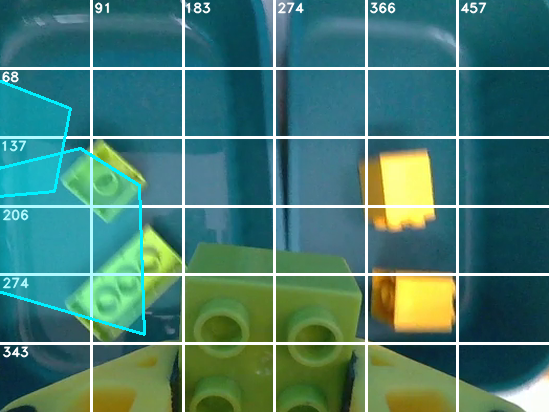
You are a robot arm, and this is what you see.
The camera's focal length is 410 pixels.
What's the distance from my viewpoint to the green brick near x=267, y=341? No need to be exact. 75 mm
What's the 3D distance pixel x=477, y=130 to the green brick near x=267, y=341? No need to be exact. 271 mm
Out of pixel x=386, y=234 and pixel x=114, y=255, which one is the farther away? pixel x=386, y=234
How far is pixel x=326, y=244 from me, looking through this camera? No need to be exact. 269 mm
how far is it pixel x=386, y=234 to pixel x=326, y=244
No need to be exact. 43 mm
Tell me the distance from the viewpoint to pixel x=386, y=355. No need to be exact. 81 mm
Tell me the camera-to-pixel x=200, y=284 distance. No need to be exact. 73 mm
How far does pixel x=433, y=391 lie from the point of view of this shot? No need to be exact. 67 mm
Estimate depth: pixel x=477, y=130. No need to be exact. 292 mm
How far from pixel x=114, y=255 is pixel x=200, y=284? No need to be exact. 186 mm
